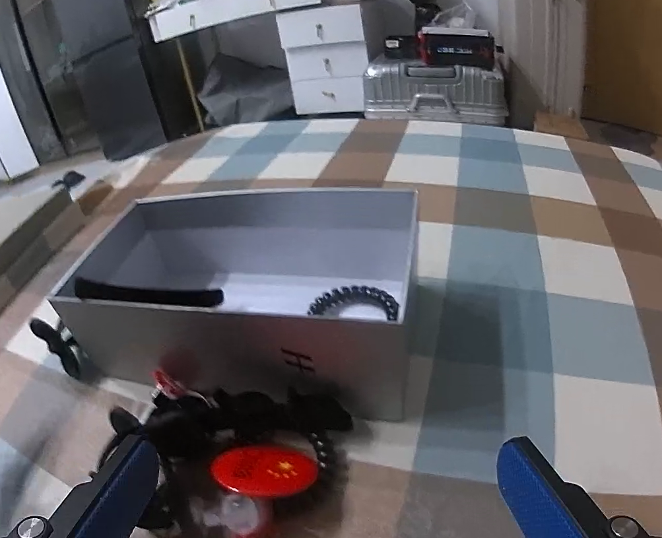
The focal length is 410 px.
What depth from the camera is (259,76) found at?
184.6 cm

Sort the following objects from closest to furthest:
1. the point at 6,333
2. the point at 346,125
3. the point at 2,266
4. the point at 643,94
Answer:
the point at 6,333, the point at 2,266, the point at 346,125, the point at 643,94

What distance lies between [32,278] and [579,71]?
162.4cm

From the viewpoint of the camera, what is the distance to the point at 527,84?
125.1 cm

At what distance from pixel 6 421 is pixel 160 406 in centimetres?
14.9

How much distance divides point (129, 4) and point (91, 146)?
40.42 inches

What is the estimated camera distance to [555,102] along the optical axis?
49.39 inches

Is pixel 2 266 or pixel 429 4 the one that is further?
pixel 429 4

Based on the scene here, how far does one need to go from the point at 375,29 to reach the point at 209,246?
5.315 feet

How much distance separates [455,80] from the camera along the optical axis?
1.168 m

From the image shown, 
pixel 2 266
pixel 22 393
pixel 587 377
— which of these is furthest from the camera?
pixel 2 266

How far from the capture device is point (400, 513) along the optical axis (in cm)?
13.9

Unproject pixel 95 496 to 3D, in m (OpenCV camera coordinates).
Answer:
(-0.052, 0.048, 0.067)

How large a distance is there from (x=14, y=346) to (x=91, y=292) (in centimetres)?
15.9

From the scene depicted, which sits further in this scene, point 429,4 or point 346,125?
point 429,4

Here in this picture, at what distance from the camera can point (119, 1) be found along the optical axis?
140.1 centimetres

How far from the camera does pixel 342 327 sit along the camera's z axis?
0.141 meters

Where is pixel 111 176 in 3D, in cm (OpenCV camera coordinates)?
(-28.2, -12.8, 46.6)

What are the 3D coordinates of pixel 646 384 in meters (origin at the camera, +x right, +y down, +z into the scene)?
(0.169, 0.055, 0.162)

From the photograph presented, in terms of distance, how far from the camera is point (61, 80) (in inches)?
72.91

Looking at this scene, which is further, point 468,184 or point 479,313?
point 468,184

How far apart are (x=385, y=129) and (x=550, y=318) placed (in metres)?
0.324

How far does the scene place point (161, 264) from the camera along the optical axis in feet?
0.881
